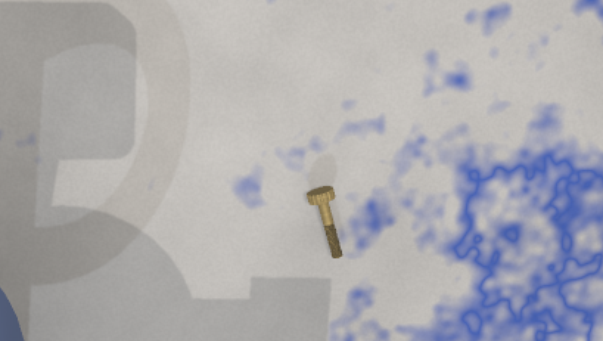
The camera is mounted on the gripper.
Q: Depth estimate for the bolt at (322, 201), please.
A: 21.5 cm
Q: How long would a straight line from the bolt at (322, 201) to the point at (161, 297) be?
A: 5.1 cm
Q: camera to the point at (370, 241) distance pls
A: 22.7 cm
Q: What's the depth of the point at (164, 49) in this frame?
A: 20.7 cm
